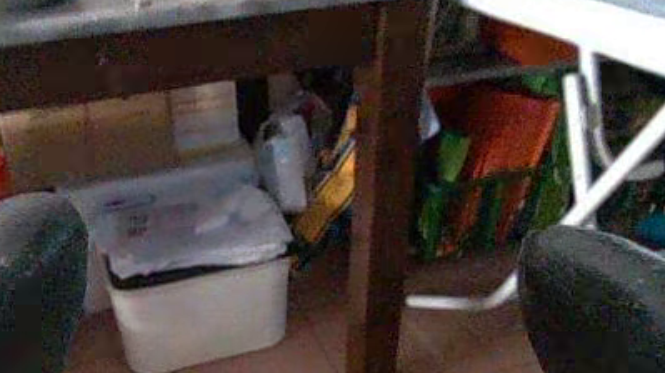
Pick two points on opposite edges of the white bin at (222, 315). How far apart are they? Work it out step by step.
Real size ≈ 29.5 cm
Edges: (120, 331), (286, 306)
Size in the image = √((286 − 120)² + (331 − 306)²) = 168 px
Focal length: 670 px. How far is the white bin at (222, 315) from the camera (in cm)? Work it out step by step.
Depth = focal length × real size ÷ size in the image = 670 × 29.5 ÷ 168 = 117.6 cm
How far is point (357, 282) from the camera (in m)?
0.983
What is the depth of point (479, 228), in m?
1.365
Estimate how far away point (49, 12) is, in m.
0.673
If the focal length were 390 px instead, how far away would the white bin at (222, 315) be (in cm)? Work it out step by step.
Depth = focal length × real size ÷ size in the image = 390 × 29.5 ÷ 168 = 68.5 cm
